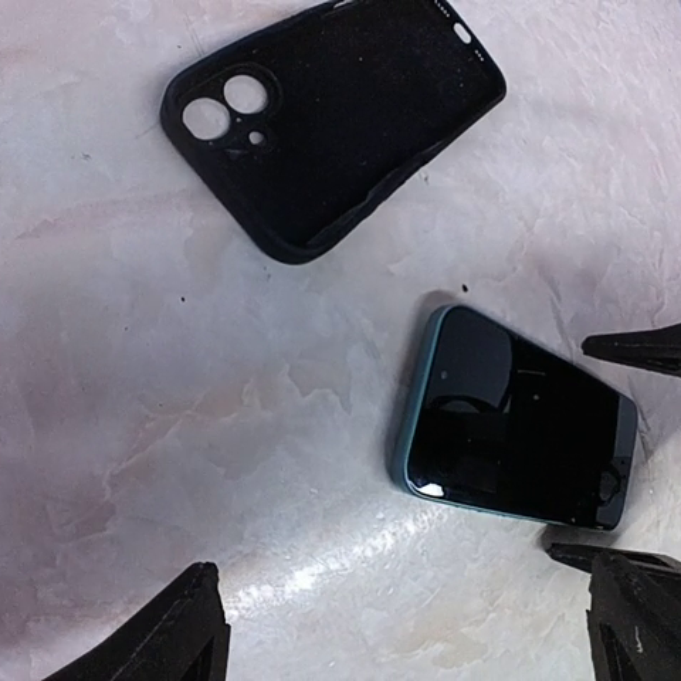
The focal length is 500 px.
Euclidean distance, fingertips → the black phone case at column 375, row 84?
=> 17.4 cm
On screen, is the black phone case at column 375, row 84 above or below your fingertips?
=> above
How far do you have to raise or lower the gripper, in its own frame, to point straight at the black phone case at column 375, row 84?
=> up by 9.9 cm
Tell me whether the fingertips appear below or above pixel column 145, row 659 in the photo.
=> above
